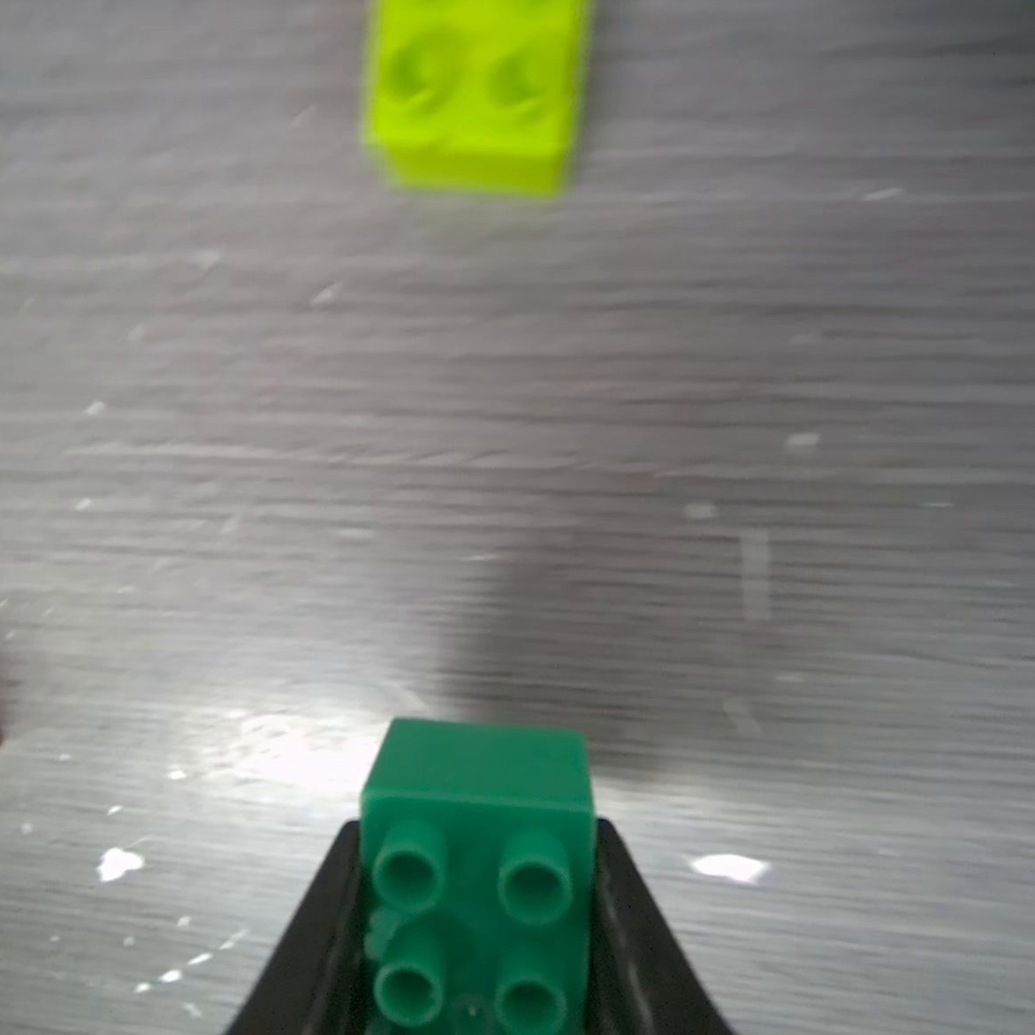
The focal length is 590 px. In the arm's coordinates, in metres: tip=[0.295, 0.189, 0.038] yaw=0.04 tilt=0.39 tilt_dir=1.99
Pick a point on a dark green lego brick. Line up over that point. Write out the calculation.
Dark green lego brick: at (477, 773)
Going straight down, the gripper lands at: (484, 848)
Error right in the picture ~ 0.001 m
Error up in the picture ~ 0.019 m
Picture right, in the arm's axes = (cos(yaw), sin(yaw)) = (cos(0.04), sin(0.04)) = (0.999, 0.040)
Picture up, in the arm's axes = (-sin(yaw), cos(yaw)) = (-0.040, 0.999)
Move = error right * picture right + error up * picture up = 0.001 * (0.999, 0.040) + 0.019 * (-0.040, 0.999) = (0.000, 0.019) m
New position = tip + move = (0.295, 0.189) + (0.000, 0.019) = (0.295, 0.208) m
Distance to move = sqrt(0.000**2 + 0.019**2) = 0.019 m
Lined up already (within 0.02 m)? 0.019 < 0.02, so yes
